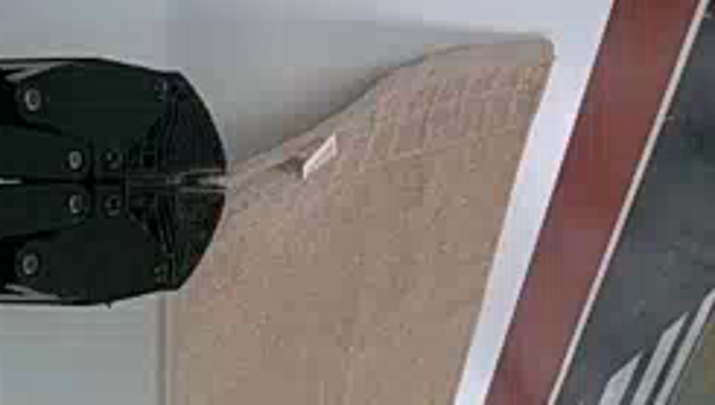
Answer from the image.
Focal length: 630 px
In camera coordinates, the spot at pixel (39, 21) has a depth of 25.9 centimetres.
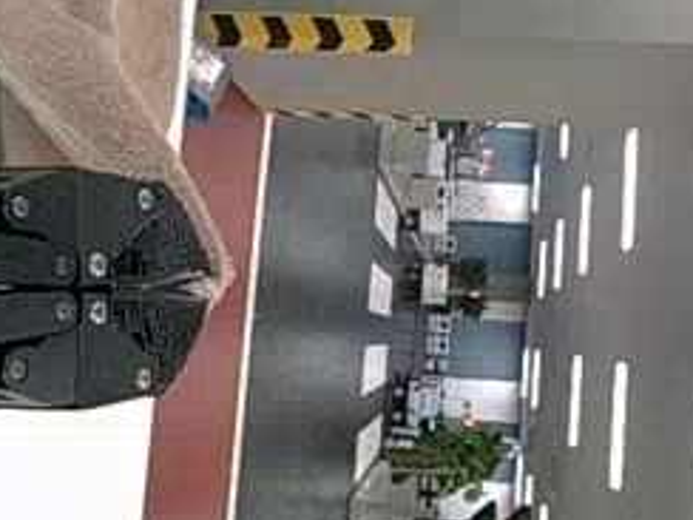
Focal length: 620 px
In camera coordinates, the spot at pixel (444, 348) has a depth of 1084.4 centimetres.
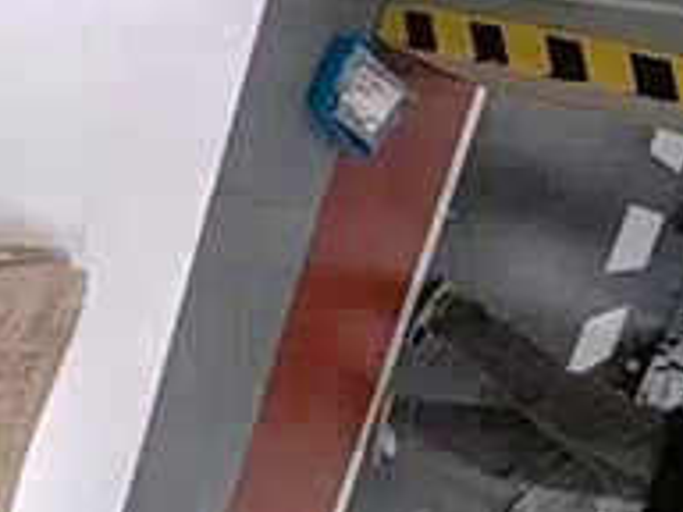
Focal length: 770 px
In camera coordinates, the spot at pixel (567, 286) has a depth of 543.0 centimetres.
